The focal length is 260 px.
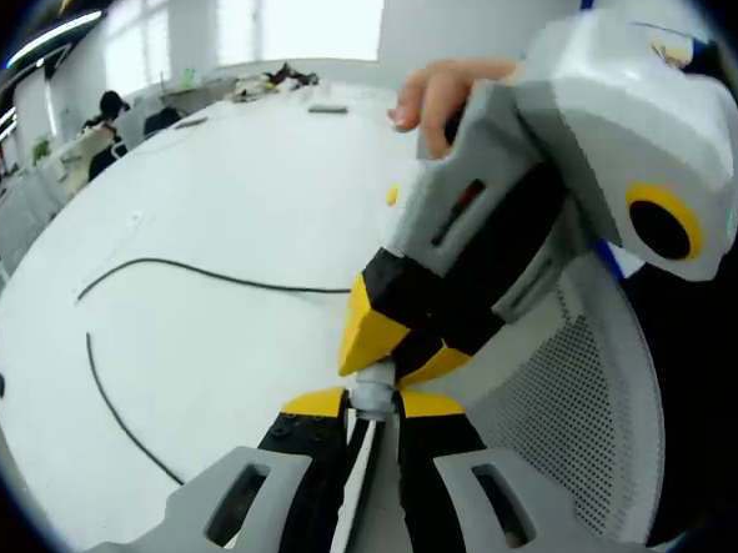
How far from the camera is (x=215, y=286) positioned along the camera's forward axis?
1.115 feet

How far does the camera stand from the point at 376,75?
1.635 meters

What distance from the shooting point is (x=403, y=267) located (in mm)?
78

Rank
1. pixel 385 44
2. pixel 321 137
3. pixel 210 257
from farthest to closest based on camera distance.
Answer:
1. pixel 385 44
2. pixel 321 137
3. pixel 210 257

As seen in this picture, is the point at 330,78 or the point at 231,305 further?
the point at 330,78

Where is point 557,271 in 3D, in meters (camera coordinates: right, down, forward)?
(0.073, -0.002, 0.084)

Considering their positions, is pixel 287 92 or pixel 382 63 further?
pixel 382 63

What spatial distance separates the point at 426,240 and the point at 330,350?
0.859 feet

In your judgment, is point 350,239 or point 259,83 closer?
point 350,239

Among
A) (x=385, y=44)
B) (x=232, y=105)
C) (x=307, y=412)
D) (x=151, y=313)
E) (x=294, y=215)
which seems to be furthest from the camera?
(x=385, y=44)

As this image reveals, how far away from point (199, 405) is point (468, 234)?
0.317m

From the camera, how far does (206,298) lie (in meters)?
0.324

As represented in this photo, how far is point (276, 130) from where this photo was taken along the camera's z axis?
748 millimetres

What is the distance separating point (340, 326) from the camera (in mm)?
328

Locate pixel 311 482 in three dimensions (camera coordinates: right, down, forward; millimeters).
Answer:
(-15, 53, 52)

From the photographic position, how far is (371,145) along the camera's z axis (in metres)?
0.711

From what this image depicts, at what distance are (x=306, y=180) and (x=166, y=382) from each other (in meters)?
0.474

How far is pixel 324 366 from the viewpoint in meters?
0.292

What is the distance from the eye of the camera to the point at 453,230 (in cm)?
7.2

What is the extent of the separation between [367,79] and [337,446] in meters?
2.266

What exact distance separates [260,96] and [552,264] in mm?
1523

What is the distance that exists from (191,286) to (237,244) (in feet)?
0.352

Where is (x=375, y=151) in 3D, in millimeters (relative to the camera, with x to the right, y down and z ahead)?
(17, -348, 682)
